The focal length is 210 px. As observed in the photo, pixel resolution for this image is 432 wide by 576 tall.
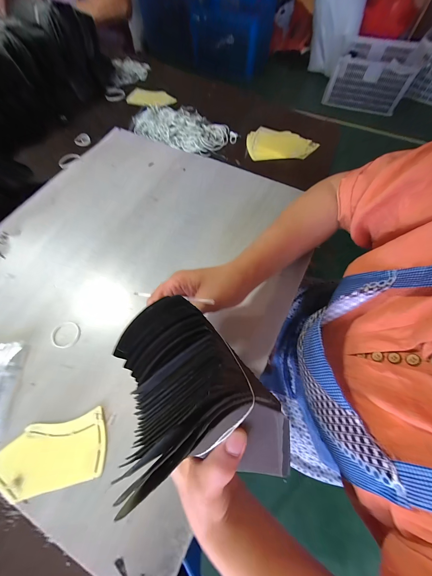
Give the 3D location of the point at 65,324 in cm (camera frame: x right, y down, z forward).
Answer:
(-23.9, 5.8, 33.9)

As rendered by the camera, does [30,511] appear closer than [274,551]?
No

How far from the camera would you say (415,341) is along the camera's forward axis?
7.92 inches

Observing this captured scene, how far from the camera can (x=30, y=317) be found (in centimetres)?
34.2

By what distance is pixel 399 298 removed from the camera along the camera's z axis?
23.1cm

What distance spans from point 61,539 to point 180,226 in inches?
17.54

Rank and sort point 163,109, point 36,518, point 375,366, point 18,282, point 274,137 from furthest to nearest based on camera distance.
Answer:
point 163,109
point 274,137
point 18,282
point 36,518
point 375,366

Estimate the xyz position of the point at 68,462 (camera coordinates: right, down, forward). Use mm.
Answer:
(-183, 216, 264)

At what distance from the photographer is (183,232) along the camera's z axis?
1.322 ft

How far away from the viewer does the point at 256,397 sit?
16.4 centimetres

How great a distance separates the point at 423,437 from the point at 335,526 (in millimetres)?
1015

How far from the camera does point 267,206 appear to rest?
0.428 m

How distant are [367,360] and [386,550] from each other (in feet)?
0.585

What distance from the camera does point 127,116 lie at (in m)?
0.670

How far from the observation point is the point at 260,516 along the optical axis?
0.715ft

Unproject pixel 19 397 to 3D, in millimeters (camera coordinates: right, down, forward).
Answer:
(-272, 152, 295)

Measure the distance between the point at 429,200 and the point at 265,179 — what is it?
30.5 cm

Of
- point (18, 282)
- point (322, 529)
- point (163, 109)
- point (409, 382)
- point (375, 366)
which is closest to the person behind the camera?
point (409, 382)

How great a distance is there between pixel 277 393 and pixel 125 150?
64.3cm

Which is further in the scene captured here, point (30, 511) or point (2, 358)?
point (2, 358)

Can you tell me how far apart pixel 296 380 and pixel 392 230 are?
0.921 ft

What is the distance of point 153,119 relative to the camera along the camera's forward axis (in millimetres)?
567

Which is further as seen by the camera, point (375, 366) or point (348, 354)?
point (348, 354)
